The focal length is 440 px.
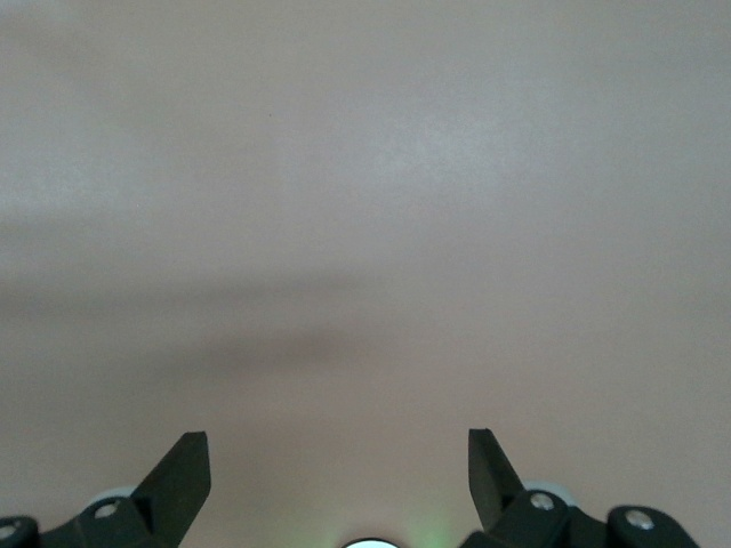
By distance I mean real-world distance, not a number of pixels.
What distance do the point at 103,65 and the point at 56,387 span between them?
485 millimetres

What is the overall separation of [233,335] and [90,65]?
1.386 ft

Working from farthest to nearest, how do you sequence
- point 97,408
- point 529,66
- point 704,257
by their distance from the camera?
1. point 97,408
2. point 704,257
3. point 529,66

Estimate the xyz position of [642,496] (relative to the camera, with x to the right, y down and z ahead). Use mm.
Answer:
(439, 353, 700)

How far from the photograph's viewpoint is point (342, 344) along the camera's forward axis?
0.664 m

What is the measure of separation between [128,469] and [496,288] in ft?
2.117

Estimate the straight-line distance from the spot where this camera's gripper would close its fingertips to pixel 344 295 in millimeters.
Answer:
489

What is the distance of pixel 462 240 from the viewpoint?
63.7 centimetres

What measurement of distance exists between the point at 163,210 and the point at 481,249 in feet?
1.512

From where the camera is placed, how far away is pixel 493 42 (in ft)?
1.935

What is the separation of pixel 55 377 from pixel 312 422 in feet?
1.324

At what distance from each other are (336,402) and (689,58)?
69.0cm

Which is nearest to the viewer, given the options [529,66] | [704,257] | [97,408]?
[529,66]

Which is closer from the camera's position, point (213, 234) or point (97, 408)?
point (213, 234)

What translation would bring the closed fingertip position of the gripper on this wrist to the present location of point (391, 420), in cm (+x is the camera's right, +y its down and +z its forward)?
(4.6, 16.5, 52.1)

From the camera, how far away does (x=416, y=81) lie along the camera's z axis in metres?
0.600

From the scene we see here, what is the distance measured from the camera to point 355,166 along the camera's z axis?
24.43 inches

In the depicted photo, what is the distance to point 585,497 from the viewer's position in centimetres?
70.3

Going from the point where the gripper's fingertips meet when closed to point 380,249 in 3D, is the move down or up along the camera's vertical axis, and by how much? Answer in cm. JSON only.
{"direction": "up", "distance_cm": 9.8}

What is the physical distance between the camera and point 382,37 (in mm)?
592

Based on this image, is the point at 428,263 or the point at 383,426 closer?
the point at 428,263

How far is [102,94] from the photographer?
60.7 centimetres

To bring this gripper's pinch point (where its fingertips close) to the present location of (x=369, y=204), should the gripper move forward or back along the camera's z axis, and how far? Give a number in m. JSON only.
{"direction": "forward", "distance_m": 0.466}

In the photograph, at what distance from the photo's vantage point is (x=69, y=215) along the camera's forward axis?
25.03 inches

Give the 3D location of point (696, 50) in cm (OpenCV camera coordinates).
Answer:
(43.9, -30.1, 58.7)

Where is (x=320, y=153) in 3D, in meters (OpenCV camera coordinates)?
(-0.067, -0.171, 0.618)
